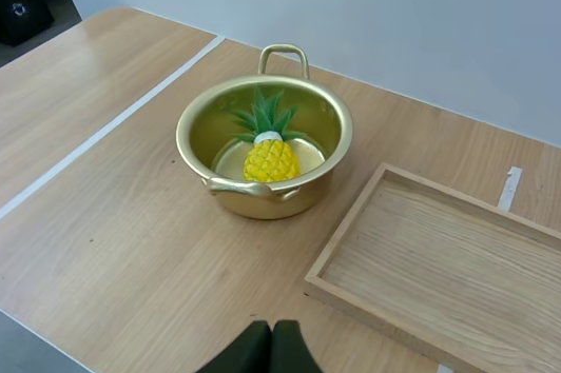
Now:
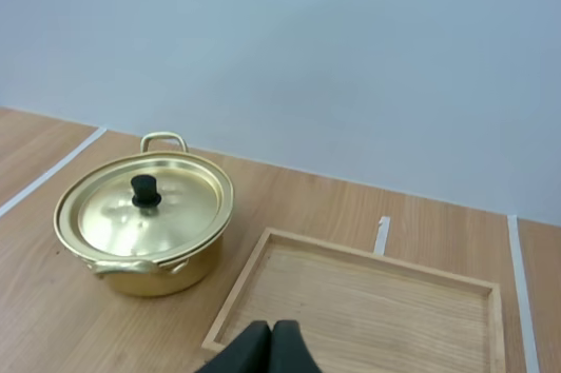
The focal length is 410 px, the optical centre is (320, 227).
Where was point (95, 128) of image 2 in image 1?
[214, 35]
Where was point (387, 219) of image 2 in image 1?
[518, 170]
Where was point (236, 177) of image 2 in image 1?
[353, 102]
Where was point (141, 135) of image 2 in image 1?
[261, 47]
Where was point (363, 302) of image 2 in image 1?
[479, 261]
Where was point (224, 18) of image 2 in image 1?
out of view
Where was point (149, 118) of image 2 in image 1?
[268, 28]
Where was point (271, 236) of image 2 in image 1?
[386, 172]
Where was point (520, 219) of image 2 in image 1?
out of view
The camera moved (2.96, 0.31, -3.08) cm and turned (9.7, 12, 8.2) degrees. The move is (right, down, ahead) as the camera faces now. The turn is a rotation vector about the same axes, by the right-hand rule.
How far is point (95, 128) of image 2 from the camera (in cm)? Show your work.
In image 1: (214, 35)
Lens distortion: small
Without the rotation = (214, 35) rotated by (-9.7, -12, -8.2) degrees = (103, 125)
Shift in x = 103 - 95 = 8 px, too small to triangulate
Depth by eye ≈ 62.5 cm
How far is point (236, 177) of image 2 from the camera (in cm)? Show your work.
In image 1: (353, 102)
Lens distortion: small
Without the rotation = (353, 102) rotated by (-9.7, -12, -8.2) degrees = (254, 177)
Shift in x = 254 - 236 = 18 px
Pixels from centre = 254 - 320 = -66 px
Depth = (focal length * move right - pixels from centre * move ahead) / shift = (410 * 2.96 - (-66) * (-3.08)) / 18 = (1213.6 - 203.28) / 18 = 1010.32 / 18 = 56.1 cm
